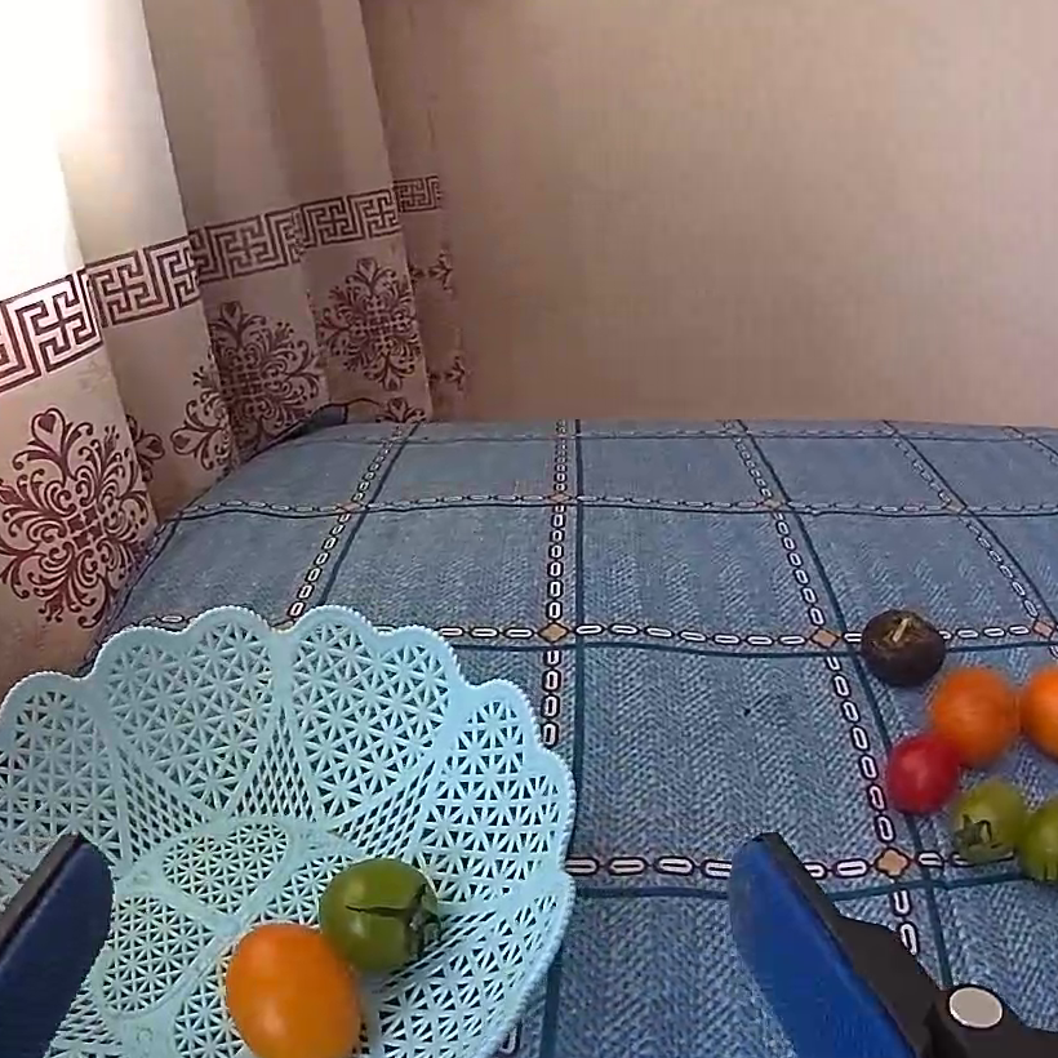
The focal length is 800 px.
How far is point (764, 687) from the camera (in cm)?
31.2
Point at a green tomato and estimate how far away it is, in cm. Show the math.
Position in the image: (374, 911)
Edge pixels: (339, 870), (421, 953)
Apparent span = sqrt((421 - 339)**2 + (953 - 870)**2) = 117 px
Actual span ~ 3.3 cm
Depth = focal length * actual span / apparent span = 800 * 3.3 / 117 = 22.6 cm
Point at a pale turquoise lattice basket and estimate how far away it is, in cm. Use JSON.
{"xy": [231, 760], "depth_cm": 29.6}
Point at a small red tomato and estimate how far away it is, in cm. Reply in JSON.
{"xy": [920, 767], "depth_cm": 23.6}
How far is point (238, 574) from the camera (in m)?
0.431
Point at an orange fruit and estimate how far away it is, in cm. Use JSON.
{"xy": [289, 994], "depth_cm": 18.9}
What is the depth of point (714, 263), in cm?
100.8
